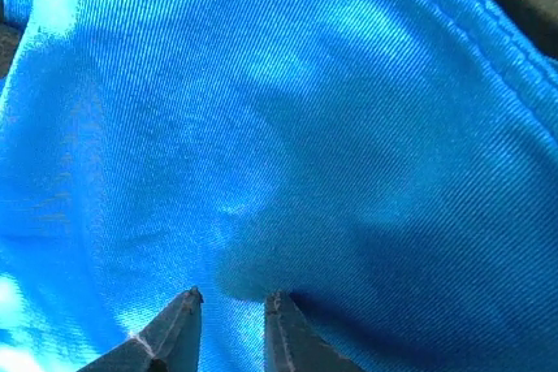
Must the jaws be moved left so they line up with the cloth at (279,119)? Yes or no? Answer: No
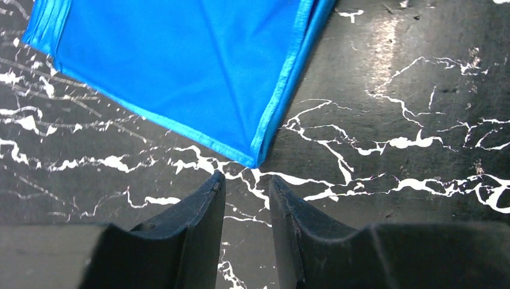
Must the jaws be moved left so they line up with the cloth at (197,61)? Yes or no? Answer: Yes
